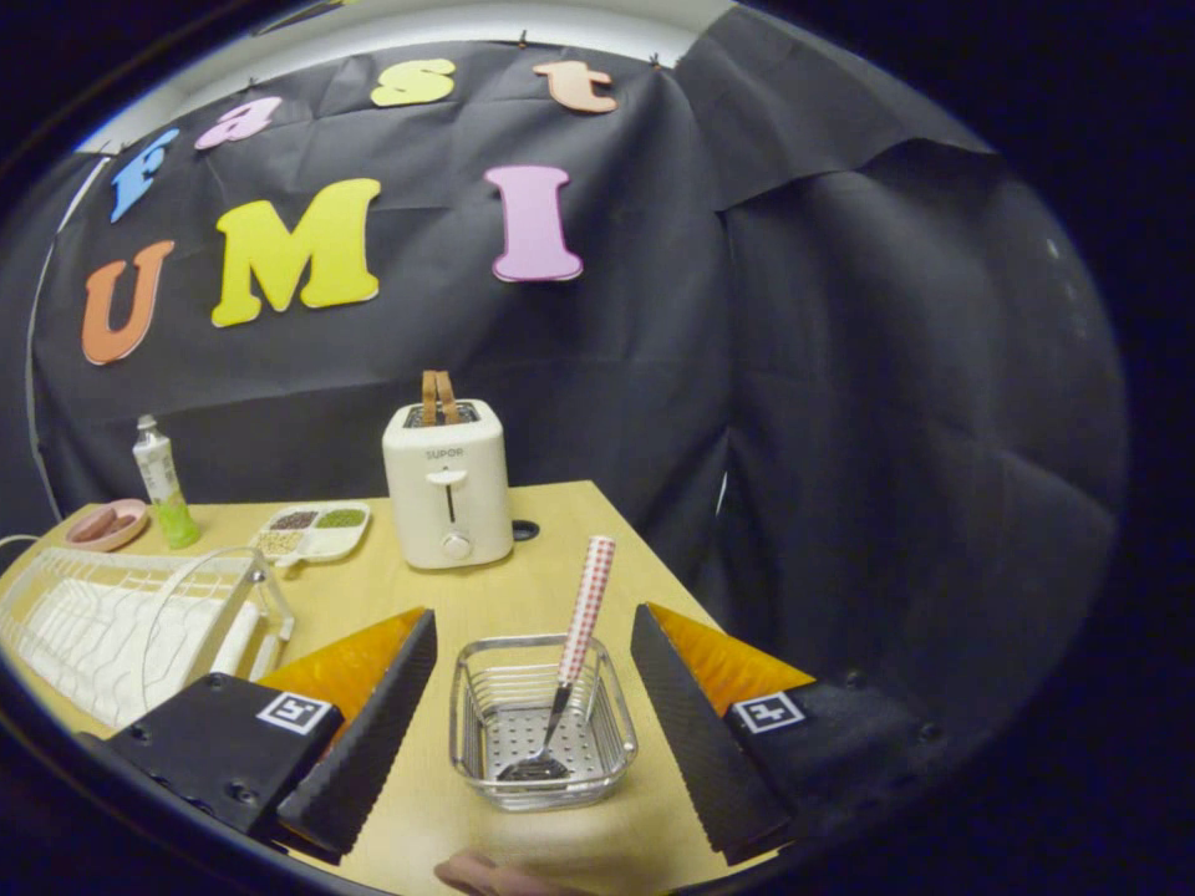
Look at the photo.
Prompt: Tell me how wide the toaster @ x=443, y=458 is. Report lengths in centimetres. Leave out the unit.
Response: 12.0

Prompt: How far back from the lens is the toaster @ x=443, y=458, in centimetres? Leave out the unit.
Response: 37.8

